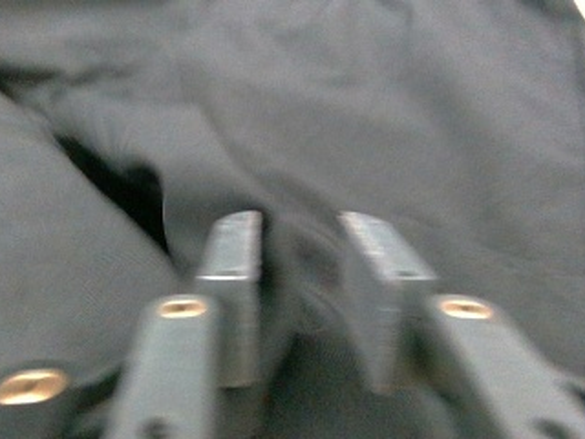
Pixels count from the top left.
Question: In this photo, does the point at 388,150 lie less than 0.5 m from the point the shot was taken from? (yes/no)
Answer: Yes

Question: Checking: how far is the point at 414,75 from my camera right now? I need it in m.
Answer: The camera is 0.238 m from the point at 414,75.

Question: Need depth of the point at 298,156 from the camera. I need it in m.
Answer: Looks like 0.203 m.

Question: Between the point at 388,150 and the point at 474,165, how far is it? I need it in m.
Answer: The distance is about 0.042 m.

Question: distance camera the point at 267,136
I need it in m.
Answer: The depth is 0.211 m.

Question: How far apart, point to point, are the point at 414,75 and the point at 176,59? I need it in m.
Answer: Approximately 0.147 m.

